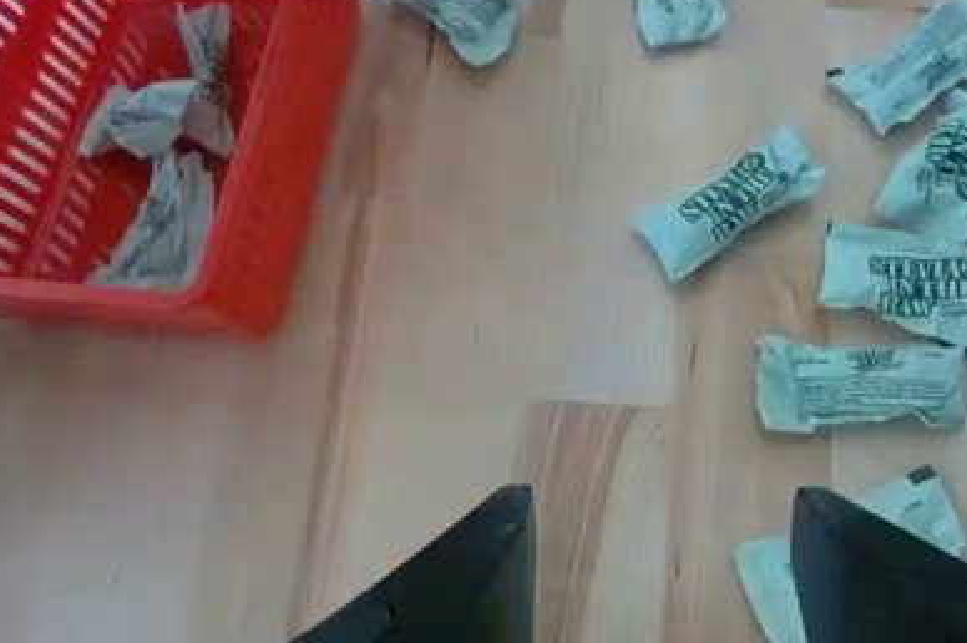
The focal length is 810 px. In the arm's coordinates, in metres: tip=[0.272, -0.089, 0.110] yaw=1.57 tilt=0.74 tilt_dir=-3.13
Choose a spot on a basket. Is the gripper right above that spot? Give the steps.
Basket: pixel (63, 128)
Spot straight below the gripper: (642, 611)
Error right in the image ≈ -0.186 m
Error up in the image ≈ 0.154 m
Image right, in the arm's axes = (cos(yaw), sin(yaw)) = (cos(1.57), sin(1.57)) = (0.001, 1.000)
Image up, in the arm's axes = (-sin(yaw), cos(yaw)) = (-1.000, 0.001)
Move = error right · image right + error up · image up = -0.186 · (0.001, 1.000) + 0.154 · (-1.000, 0.001) = (-0.154, -0.186) m
Target = tip + move = (0.272, -0.089) + (-0.154, -0.186) = (0.118, -0.275) m
Distance to move = √((-0.154)² + (-0.186)²) = 0.241 m
Lined up (within 0.02 m)? 0.241 ≥ 0.02, so no
